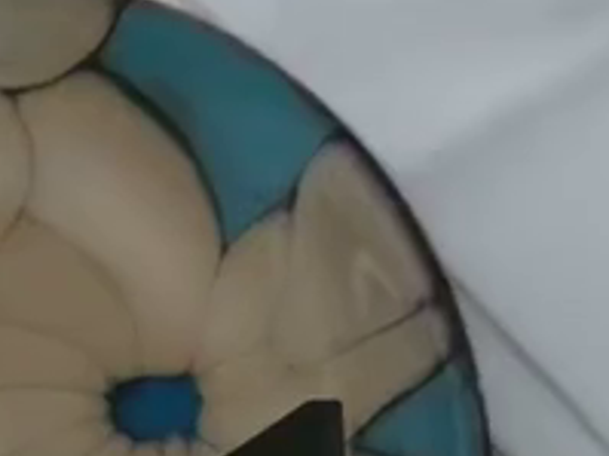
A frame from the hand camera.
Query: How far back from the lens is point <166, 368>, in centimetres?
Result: Approx. 17 centimetres
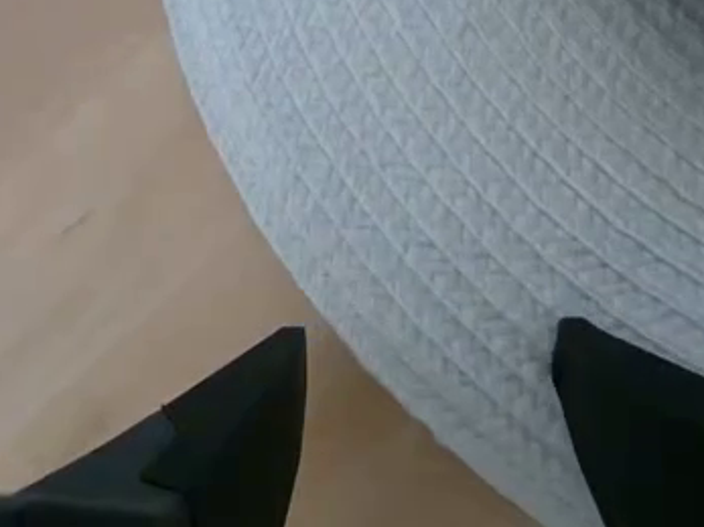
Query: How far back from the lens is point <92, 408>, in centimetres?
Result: Approx. 11 centimetres
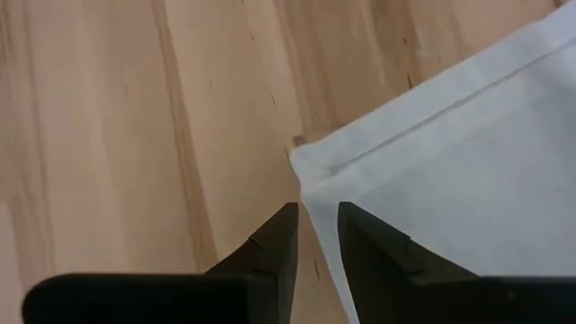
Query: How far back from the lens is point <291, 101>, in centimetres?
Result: Approx. 12 centimetres
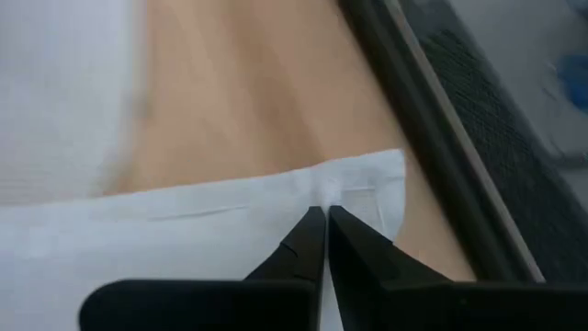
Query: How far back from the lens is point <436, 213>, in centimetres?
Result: Approx. 17 centimetres
